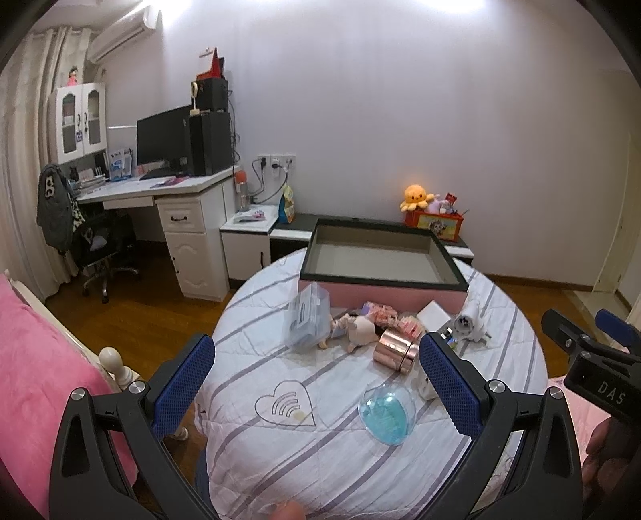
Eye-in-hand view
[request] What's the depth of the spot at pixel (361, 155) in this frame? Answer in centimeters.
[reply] 138.7
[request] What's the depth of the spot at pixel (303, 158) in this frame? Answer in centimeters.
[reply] 144.1
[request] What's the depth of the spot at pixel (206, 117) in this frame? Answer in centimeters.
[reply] 106.3
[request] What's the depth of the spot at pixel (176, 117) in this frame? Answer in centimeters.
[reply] 120.8
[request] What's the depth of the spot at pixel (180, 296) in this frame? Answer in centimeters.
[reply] 145.7
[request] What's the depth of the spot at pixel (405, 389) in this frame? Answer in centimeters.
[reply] 25.9
